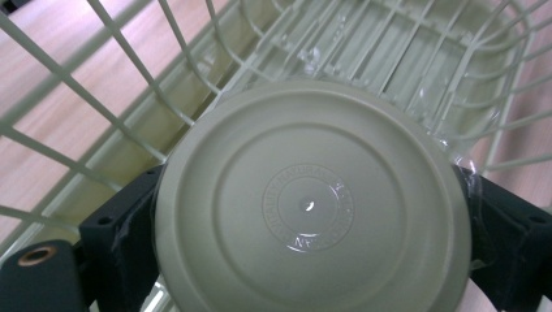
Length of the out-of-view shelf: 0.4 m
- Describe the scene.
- A gripper holds a round, pale green plastic item with a ring of raised lettering on its flat face. Below it is a pale plastic basket with open grid sides, with some clear, shiny plastic inside. The basket rests on a light wood-toned surface.
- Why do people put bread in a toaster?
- People toast bread to make it warm, brown and crisp.
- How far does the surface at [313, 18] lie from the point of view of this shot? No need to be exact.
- 24 centimeters
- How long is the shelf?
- The shelf is 0.4 m long.
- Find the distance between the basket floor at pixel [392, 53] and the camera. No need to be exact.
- 23 centimeters
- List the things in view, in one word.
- Basket
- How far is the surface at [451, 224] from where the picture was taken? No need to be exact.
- 7 centimeters
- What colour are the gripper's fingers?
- Black
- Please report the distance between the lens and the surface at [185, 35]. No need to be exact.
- 24 centimeters
